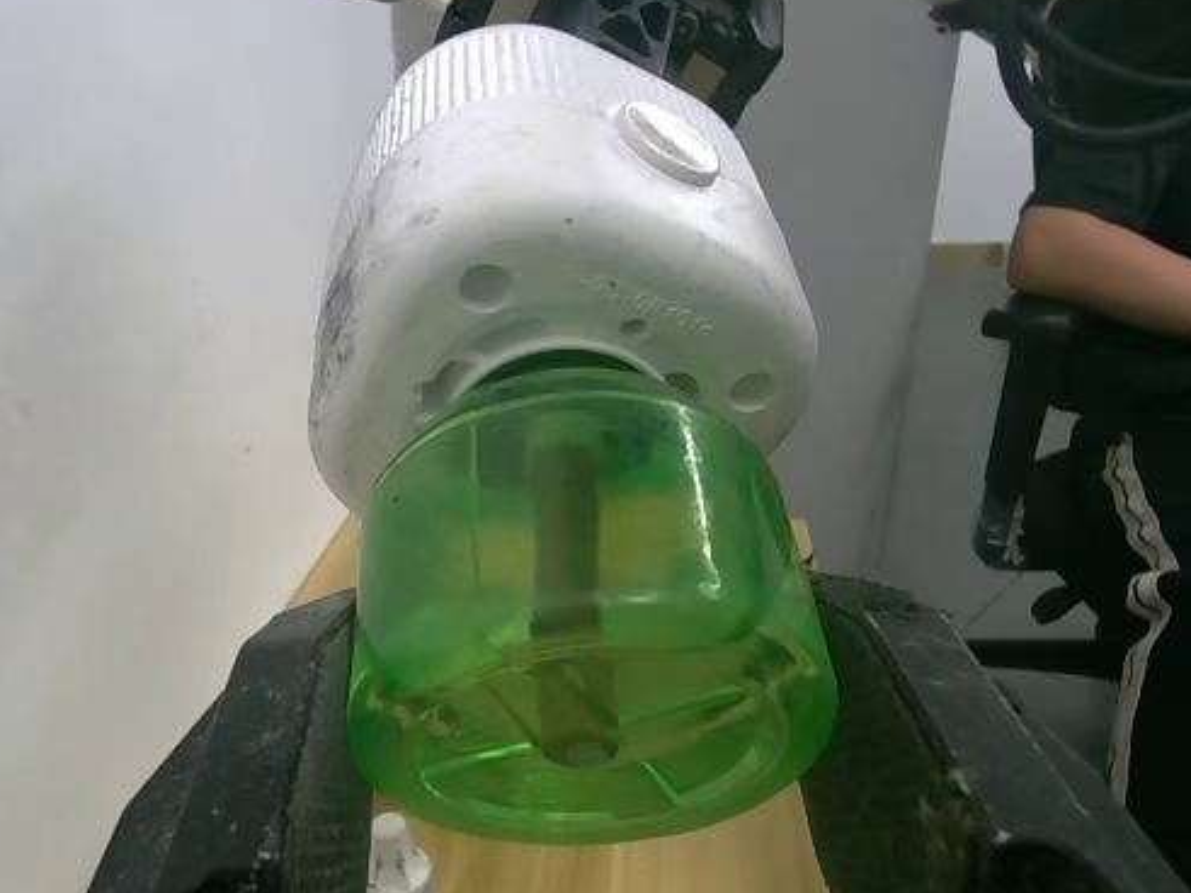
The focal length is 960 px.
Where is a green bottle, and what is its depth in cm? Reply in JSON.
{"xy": [520, 707], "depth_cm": 8.0}
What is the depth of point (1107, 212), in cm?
91.1
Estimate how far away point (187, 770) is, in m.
0.068
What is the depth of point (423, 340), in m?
0.095
